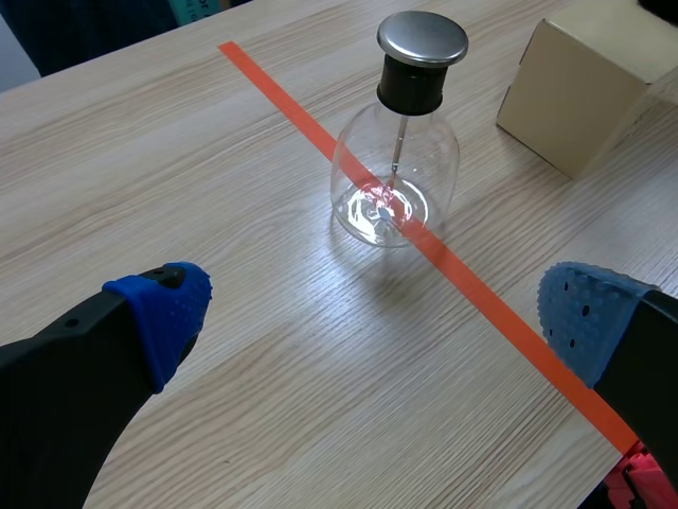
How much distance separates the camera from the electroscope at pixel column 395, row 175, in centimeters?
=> 27.8
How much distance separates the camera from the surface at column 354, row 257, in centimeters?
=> 32.9
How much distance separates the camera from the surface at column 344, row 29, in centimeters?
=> 48.6
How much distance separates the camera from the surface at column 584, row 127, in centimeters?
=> 33.7
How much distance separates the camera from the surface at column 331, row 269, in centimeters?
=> 32.4
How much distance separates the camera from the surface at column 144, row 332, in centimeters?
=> 8.6
